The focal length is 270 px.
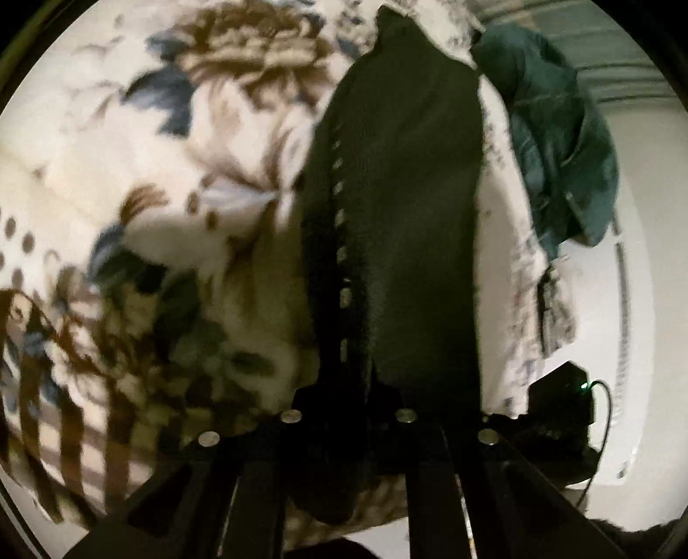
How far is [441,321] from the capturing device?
211mm

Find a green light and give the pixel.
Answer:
(584, 386)

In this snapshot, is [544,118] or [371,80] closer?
[371,80]

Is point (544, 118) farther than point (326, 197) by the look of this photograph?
Yes

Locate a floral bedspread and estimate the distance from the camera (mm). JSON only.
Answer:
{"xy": [146, 194], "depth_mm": 121}

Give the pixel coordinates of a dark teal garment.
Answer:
[556, 141]

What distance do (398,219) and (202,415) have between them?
187 mm

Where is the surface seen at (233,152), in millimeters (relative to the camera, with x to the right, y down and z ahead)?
(-75, -87, 158)

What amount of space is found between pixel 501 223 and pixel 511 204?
120mm

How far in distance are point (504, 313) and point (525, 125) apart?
57.9cm

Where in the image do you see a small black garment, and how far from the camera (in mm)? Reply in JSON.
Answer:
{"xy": [399, 207], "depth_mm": 200}

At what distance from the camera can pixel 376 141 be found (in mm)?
198

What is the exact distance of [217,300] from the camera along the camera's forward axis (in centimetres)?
14.6

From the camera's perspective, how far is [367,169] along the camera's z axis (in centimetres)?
18.9

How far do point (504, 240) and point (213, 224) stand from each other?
51.4 cm

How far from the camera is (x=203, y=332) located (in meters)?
0.139

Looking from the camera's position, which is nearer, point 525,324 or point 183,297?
point 183,297

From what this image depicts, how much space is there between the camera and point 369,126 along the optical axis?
0.198 metres

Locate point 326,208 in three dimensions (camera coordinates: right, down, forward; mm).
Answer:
(-12, -46, 172)

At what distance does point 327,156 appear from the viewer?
0.602ft

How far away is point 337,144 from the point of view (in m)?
0.187
